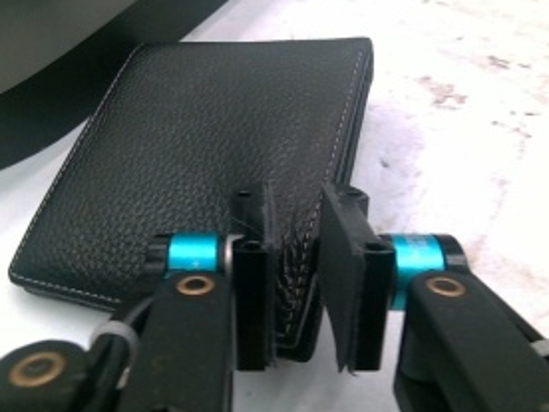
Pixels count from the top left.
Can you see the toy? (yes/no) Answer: No
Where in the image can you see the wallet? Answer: 203,166
